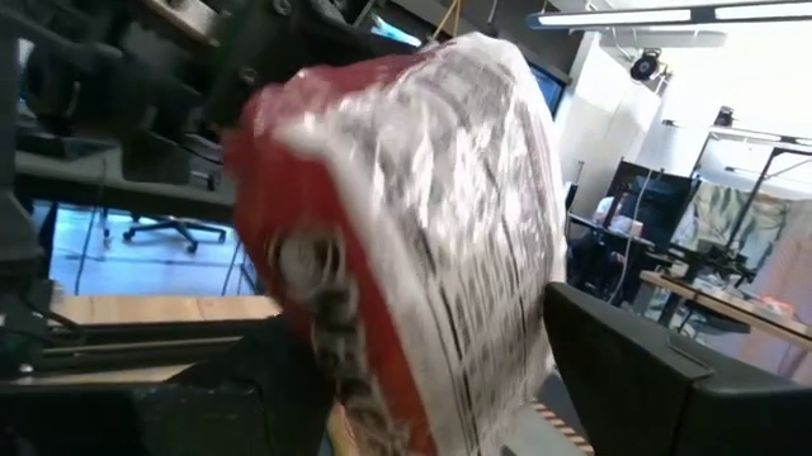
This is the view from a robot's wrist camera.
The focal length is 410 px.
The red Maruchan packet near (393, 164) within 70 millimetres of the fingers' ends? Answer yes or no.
Yes.

